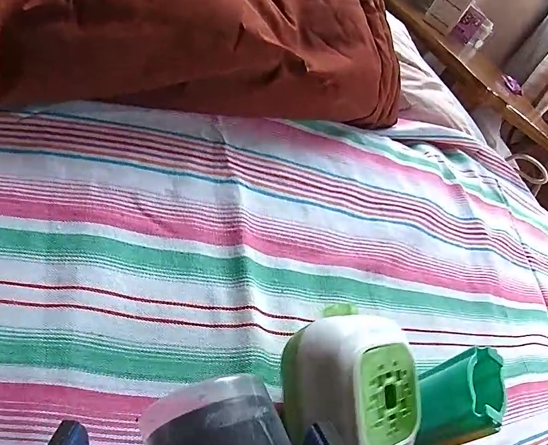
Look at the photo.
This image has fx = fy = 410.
Give me the range from the camera to the spot at pixel <495, 100>. Use a full sentence. From where the picture was taken, the spot at pixel <495, 100> is about 0.735 metres away.
Work out how far the spot at pixel <40, 374> is from the spot at pixel <299, 423>. Use a full sentence. The actual distance between the spot at pixel <40, 374> and the spot at pixel <299, 423> is close to 0.088 metres.
I need to know: is the spot at pixel <444, 358> nearer the camera than the spot at pixel <81, 158> is? No.
From this vantage point, how far off is the spot at pixel <218, 190>? Use a full sentence. From the viewpoint of this photo, the spot at pixel <218, 190> is 0.204 metres away.
How far apart are the spot at pixel <495, 100> and the spot at pixel <218, 190> in real space, point to point? Use a full sentence. Measured in 3D, the distance from the spot at pixel <495, 100> to the spot at pixel <218, 190> is 0.764 metres.
Range to the spot at pixel <279, 56>? Use a full sentence. From where the picture was taken, the spot at pixel <279, 56> is about 0.236 metres away.
How far back from the lens is the spot at pixel <299, 423>? Use a full sentence. The camera depth at the spot at pixel <299, 423> is 0.121 metres.
